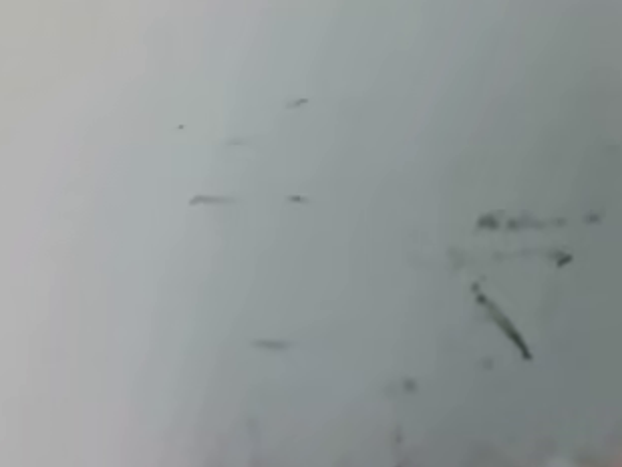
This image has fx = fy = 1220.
The spot at pixel (319, 127) is less than 10 centimetres from camera, true?
no
The spot at pixel (361, 262) is less than 30 centimetres from camera, true?
yes
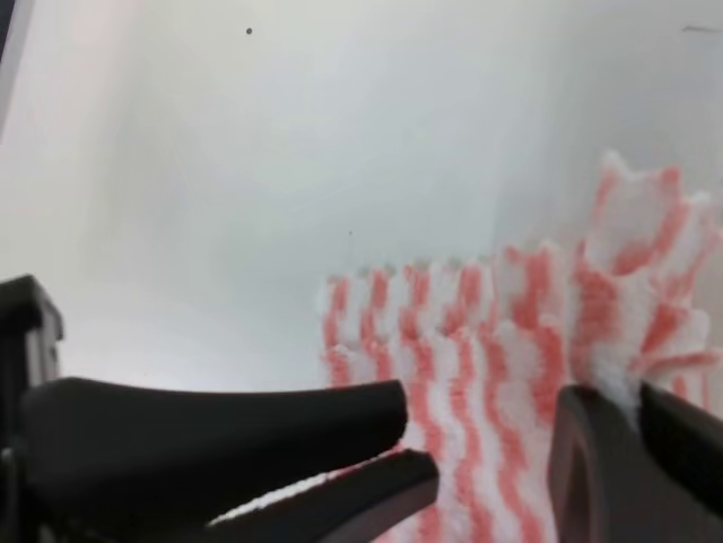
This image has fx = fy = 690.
The spot at pixel (536, 213) is less than 32 centimetres from camera, true?
yes
The spot at pixel (235, 121) is less than 40 centimetres from camera, true?
yes
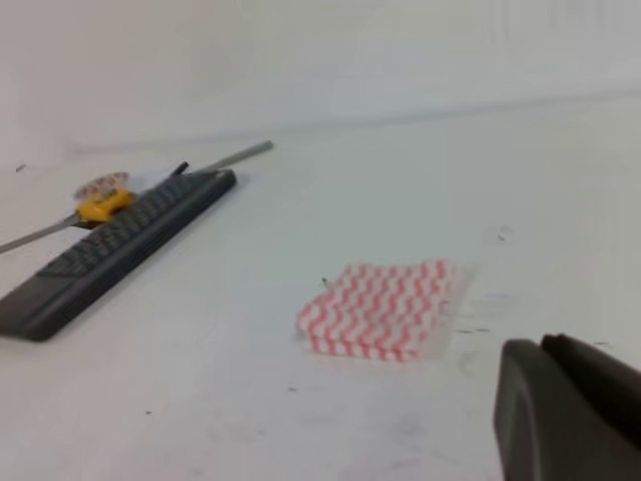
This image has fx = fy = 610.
The spot at pixel (435, 290) is less than 20 centimetres from camera, true?
no
The spot at pixel (53, 198) is less than 200 centimetres from camera, true?
yes
